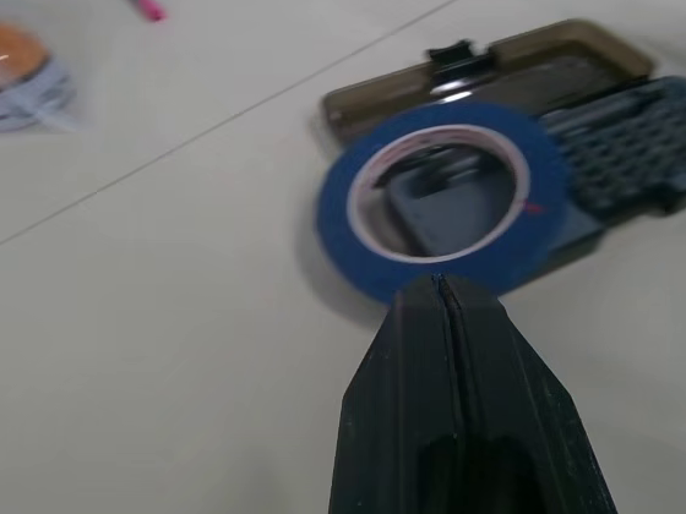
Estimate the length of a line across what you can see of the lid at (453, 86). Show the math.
True size ≈ 21.0 cm
Edges: (325, 112), (638, 51)
Apparent size = √((638 - 325)² + (112 - 51)²) = 319 px
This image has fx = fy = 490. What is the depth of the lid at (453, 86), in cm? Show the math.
Distance = focal length · true size / apparent size = 490 · 21.0 / 319 = 32.3 cm
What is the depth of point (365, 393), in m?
0.07
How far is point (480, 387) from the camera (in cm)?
6.1
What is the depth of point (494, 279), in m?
0.20
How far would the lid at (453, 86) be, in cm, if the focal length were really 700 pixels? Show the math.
Distance = focal length · true size / apparent size = 700 · 21.0 / 319 = 46.1 cm
